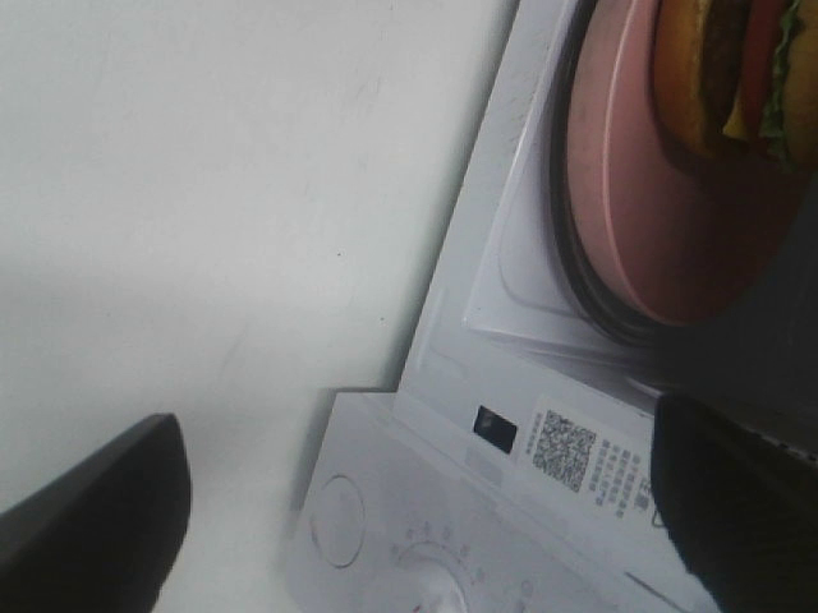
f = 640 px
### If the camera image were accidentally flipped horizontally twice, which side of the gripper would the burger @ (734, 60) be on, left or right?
right

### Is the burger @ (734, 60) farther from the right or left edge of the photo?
left

